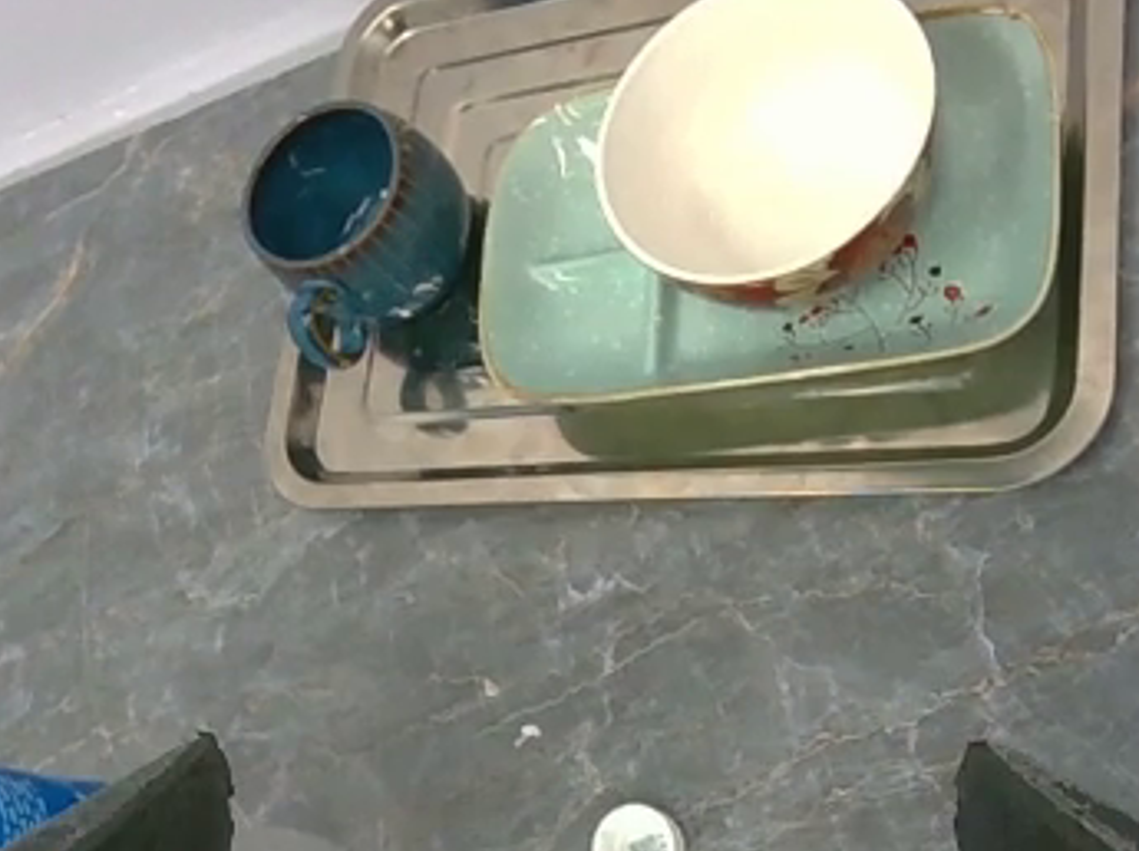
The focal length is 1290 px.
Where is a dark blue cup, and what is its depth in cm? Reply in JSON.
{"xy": [361, 212], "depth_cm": 54.4}
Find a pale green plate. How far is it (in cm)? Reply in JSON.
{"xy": [582, 324], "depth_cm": 50.3}
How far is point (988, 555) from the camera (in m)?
0.426
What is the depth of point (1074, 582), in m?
0.411
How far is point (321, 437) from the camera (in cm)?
56.5
